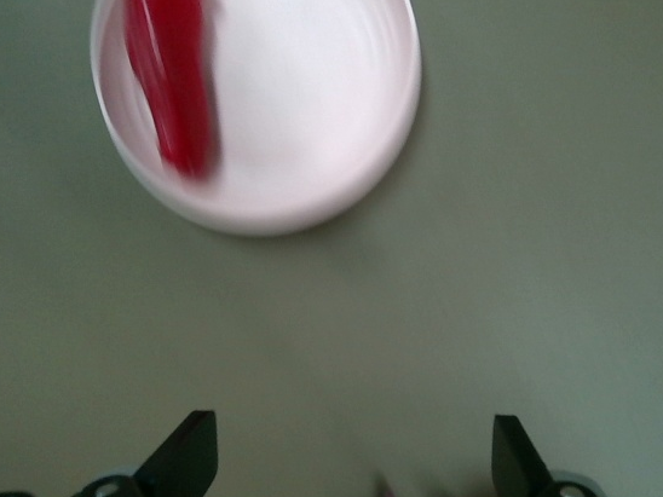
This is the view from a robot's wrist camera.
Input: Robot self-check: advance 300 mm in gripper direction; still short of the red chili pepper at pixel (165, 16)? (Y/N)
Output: N
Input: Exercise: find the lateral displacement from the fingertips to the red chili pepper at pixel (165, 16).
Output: left: 117 mm
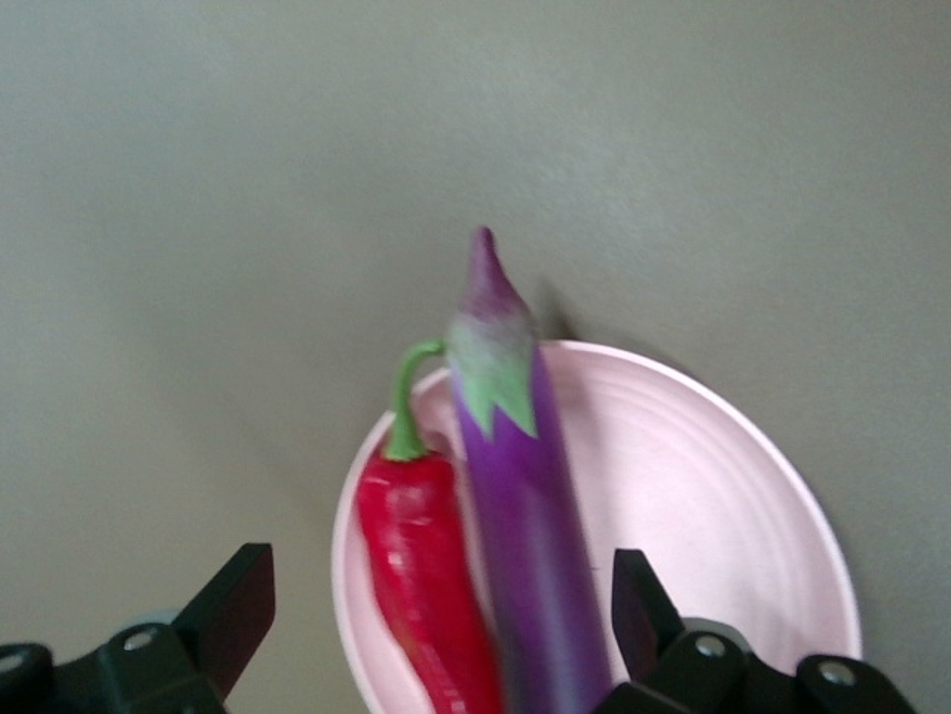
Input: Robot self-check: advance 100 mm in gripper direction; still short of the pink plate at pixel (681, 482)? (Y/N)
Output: N
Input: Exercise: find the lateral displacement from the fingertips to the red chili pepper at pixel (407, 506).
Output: left: 18 mm
